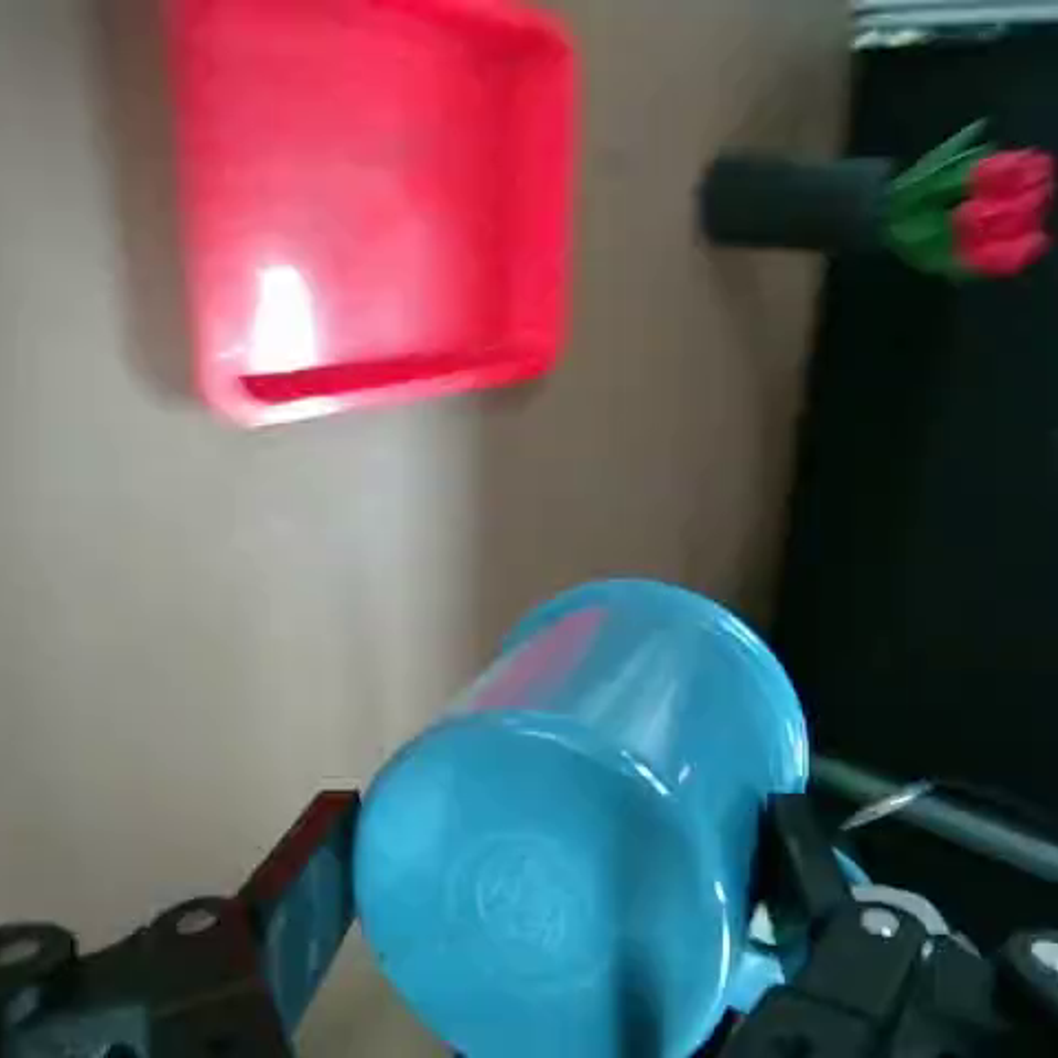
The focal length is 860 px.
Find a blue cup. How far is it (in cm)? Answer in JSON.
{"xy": [556, 847], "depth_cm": 12.7}
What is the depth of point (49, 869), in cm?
48.5
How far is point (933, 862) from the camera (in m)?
1.40
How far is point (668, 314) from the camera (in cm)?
93.0
